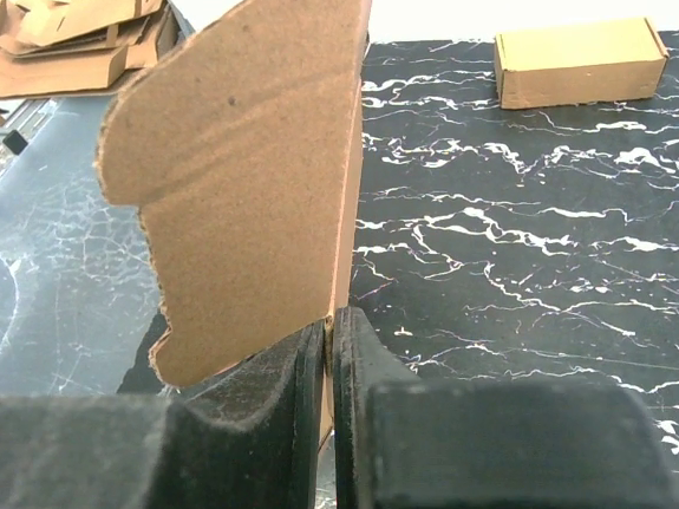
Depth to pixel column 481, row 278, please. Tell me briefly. Looks like 17.4 inches.
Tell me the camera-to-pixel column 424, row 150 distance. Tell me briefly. It's about 22.3 inches away.
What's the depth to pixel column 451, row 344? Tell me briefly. Pixel column 451, row 344 sits about 16.0 inches away.
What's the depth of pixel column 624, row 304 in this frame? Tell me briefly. Roughly 15.7 inches.
